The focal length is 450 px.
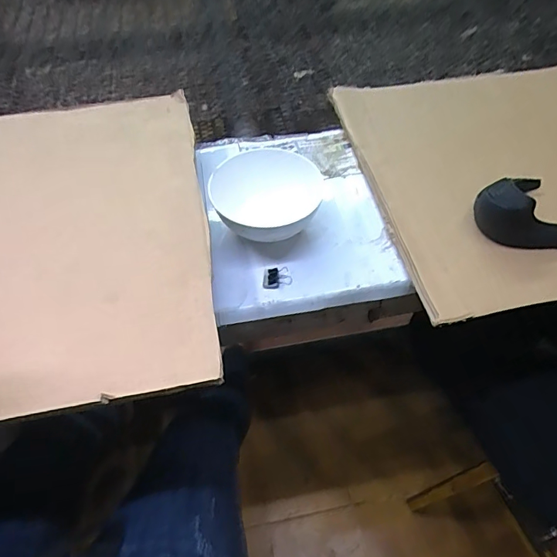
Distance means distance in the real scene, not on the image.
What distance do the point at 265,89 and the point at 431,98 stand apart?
0.865 ft

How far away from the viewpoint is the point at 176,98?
1.832 feet

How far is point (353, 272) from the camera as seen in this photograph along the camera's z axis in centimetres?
47.7

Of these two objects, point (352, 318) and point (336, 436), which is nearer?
point (352, 318)

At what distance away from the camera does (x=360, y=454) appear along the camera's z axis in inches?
45.13

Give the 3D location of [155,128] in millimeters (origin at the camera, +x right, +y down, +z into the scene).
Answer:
(-143, -175, 521)

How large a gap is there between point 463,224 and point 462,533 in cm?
85.8

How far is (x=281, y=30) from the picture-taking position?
0.85 meters

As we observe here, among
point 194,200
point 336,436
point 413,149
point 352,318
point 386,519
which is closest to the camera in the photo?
point 194,200

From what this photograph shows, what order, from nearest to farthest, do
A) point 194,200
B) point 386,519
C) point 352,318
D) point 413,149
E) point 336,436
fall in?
point 194,200 < point 352,318 < point 413,149 < point 386,519 < point 336,436

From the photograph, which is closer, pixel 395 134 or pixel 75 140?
pixel 75 140

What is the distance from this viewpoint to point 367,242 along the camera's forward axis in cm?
50.2

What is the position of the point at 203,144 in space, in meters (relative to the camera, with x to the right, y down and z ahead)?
(-0.103, -0.183, 0.612)

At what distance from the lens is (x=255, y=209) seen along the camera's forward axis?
50.6cm

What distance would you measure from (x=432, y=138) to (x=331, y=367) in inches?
31.30

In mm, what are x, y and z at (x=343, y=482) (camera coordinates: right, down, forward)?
(161, 508, 1116)

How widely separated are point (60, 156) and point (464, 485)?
0.83 metres

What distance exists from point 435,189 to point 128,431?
24.45 inches

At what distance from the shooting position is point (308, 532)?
103.2 cm

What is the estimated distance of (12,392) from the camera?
13.42 inches

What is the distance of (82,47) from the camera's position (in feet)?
3.04

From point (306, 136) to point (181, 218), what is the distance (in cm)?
25.3
